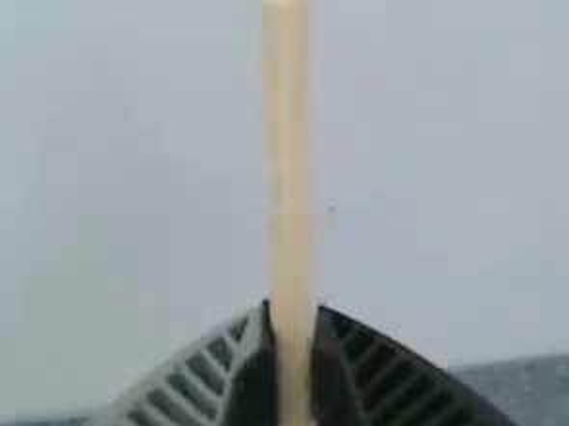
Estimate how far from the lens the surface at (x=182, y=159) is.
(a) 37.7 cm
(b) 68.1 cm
a
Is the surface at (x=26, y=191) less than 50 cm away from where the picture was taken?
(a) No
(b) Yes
b
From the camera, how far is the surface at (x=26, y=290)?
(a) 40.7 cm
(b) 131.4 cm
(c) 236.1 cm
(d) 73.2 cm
a
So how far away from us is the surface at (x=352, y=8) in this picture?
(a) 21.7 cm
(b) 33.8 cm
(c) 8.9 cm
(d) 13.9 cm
b
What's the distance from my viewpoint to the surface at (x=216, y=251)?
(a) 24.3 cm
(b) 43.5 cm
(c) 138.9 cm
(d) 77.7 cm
b
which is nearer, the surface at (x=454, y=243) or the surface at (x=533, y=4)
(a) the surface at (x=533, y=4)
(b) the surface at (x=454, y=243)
a
